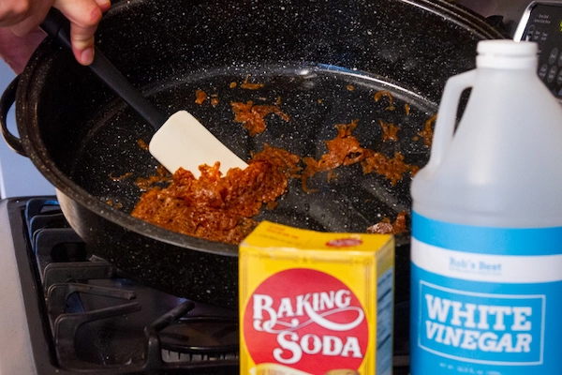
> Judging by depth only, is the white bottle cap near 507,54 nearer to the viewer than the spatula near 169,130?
Yes
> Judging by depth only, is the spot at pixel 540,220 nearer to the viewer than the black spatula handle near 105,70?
Yes
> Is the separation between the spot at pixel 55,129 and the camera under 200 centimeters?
Yes
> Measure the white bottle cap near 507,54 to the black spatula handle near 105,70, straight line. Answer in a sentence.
The Euclidean distance from the white bottle cap near 507,54 to the black spatula handle near 105,70 measures 457 millimeters.
